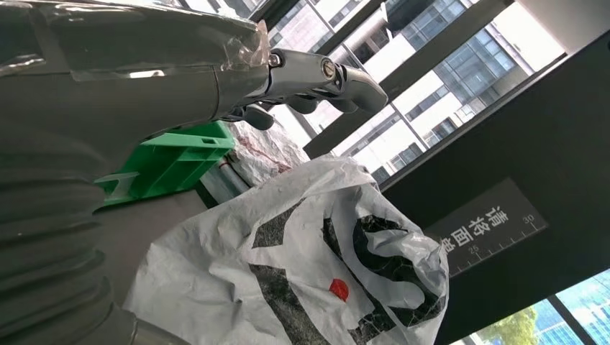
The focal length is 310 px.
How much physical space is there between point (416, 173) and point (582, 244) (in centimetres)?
14.1

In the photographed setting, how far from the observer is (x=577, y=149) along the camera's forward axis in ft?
0.81

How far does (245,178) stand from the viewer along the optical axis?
49.6 centimetres

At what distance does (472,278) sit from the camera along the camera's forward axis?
278mm

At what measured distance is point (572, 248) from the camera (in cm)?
25.1

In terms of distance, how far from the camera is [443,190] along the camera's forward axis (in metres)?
0.28

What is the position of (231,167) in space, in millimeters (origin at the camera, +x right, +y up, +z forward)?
(-120, 9, 495)

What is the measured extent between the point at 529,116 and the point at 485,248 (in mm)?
118

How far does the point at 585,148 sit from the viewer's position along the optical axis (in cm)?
24.4

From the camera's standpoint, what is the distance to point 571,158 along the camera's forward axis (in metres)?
0.25

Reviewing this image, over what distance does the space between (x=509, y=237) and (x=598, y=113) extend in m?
0.12

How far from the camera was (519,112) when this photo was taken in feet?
0.85

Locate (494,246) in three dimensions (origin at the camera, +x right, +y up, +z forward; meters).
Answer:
(0.165, -0.064, 0.270)

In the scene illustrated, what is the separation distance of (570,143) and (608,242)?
0.08 meters
